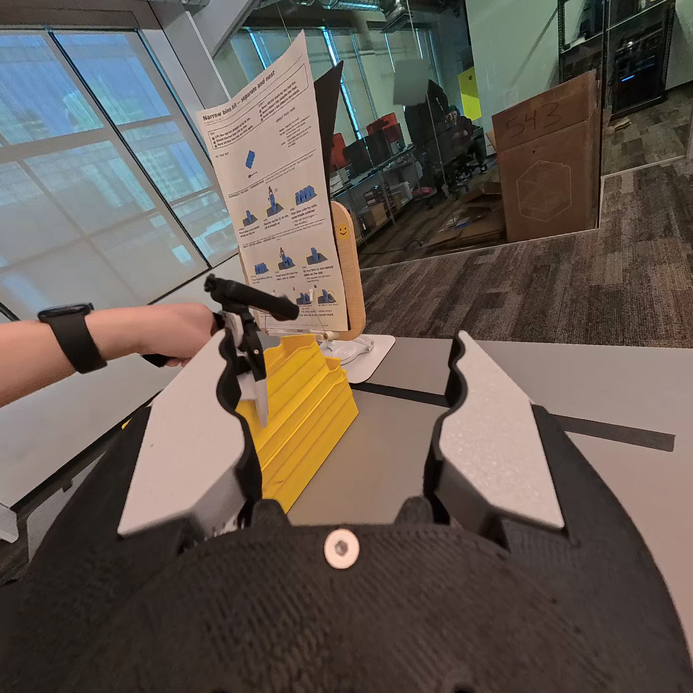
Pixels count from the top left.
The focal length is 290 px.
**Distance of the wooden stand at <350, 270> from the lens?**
48.0 centimetres

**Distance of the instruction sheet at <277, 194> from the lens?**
52.9 centimetres

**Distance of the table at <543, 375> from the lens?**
45.3 centimetres

